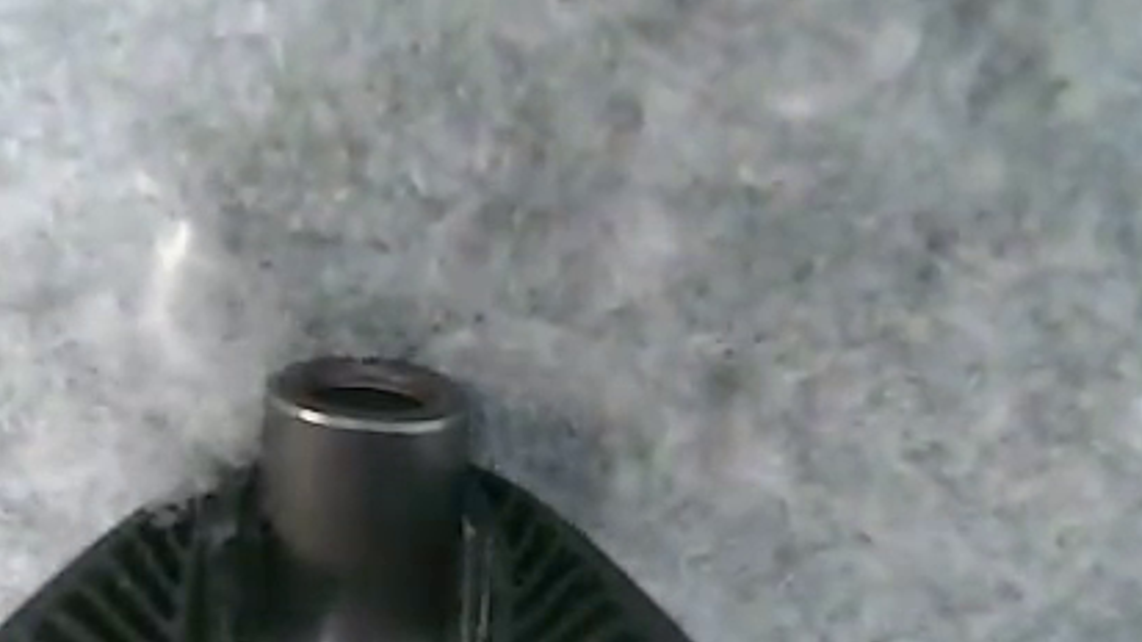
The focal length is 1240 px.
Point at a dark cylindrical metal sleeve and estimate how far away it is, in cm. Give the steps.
Pixel: (366, 435)
Endpoints: (270, 565), (458, 577)
Span in the image = √((458 - 270)² + (577 - 565)²) = 188 px
True span ≈ 1.7 cm
Distance from the camera = focal length × true span / span in the image = 1240 × 1.7 / 188 = 11.2 cm
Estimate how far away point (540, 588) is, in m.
0.105
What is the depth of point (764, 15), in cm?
10.5
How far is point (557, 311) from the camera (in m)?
0.114
